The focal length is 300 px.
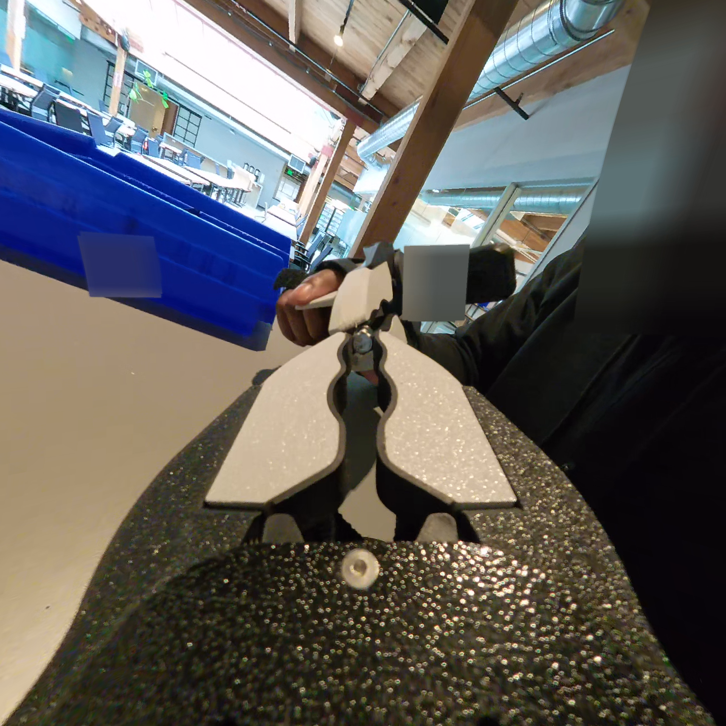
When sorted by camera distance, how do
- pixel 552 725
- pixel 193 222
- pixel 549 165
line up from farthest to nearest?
pixel 549 165 > pixel 193 222 > pixel 552 725

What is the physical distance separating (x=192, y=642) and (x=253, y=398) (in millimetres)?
57

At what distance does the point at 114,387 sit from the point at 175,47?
7.28 metres

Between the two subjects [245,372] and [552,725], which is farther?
[245,372]

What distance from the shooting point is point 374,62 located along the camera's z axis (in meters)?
4.33

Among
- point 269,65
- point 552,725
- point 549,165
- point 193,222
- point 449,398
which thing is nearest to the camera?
point 552,725

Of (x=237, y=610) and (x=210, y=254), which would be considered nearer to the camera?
(x=237, y=610)

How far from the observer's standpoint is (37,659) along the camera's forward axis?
9.8 centimetres

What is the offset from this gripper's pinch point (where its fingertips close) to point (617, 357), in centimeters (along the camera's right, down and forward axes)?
(24.5, 0.5, 15.0)

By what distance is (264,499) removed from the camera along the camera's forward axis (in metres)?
0.06

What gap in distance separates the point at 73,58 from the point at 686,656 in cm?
820.8

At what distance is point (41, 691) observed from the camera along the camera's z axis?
1.60 inches

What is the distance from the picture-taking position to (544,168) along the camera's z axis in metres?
2.57

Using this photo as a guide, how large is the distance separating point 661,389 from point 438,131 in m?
1.80

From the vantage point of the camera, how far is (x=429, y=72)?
376.3 centimetres

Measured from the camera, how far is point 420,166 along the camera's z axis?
1.63 m

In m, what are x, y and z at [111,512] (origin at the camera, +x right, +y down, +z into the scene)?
(-0.117, 0.070, 0.142)

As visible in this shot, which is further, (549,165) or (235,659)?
(549,165)

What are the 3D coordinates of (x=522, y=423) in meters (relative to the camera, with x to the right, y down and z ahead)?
(0.185, 0.070, 0.354)

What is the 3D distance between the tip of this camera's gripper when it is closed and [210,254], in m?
0.24

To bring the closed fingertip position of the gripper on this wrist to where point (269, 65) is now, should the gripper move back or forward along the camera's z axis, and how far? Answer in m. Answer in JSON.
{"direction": "forward", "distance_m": 4.563}

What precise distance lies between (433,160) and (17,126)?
1725mm

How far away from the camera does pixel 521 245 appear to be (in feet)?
12.99

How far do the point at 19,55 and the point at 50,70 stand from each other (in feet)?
1.13

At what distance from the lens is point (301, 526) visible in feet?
0.24

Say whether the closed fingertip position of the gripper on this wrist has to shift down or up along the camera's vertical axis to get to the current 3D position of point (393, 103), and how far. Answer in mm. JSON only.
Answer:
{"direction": "up", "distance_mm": 4155}

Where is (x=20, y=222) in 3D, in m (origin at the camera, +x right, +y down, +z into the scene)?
(-0.308, -0.126, 0.274)
